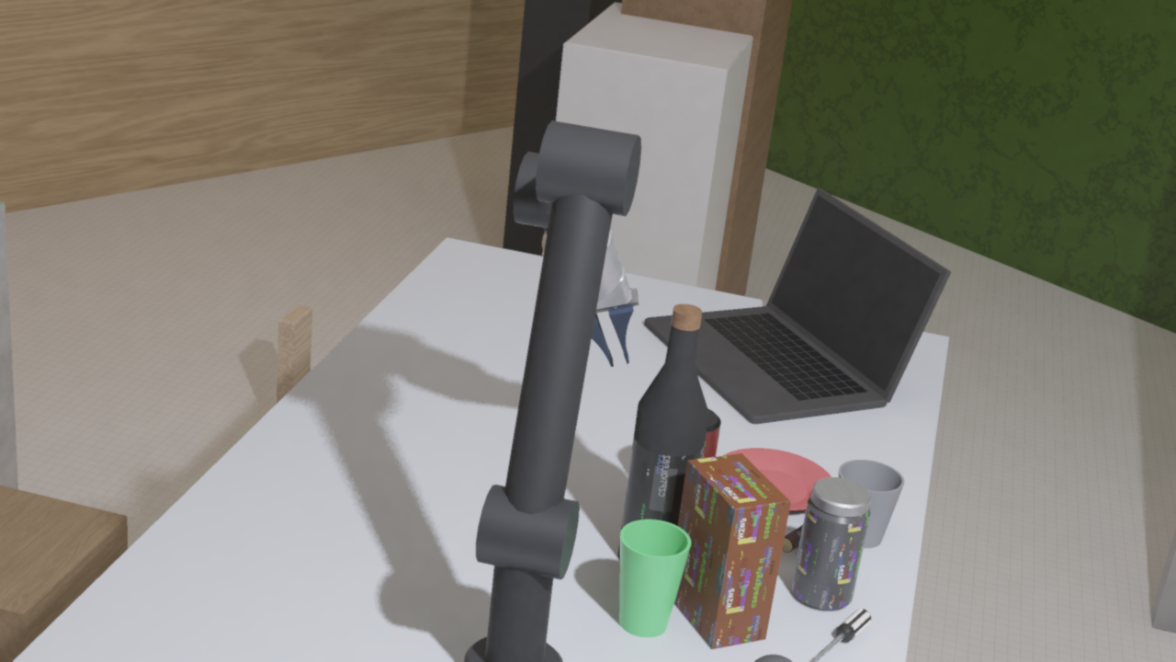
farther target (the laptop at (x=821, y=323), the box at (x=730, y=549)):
laptop
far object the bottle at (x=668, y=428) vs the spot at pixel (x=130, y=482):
spot at pixel (x=130, y=482)
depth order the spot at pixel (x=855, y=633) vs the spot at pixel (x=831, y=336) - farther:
spot at pixel (x=831, y=336)
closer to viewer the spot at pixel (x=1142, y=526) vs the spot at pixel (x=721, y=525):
spot at pixel (x=721, y=525)
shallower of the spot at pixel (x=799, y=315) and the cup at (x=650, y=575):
cup at (x=650, y=575)
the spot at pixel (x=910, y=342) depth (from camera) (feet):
7
